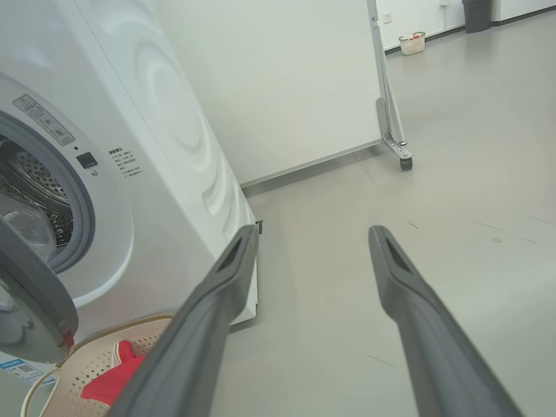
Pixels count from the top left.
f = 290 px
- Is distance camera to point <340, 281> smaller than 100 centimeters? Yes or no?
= Yes
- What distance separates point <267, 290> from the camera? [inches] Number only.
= 29.8
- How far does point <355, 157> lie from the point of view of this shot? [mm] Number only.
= 1247
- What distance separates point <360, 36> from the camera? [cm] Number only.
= 95.5
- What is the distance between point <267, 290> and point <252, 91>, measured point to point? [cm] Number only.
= 67.6
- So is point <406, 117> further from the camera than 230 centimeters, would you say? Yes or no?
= No
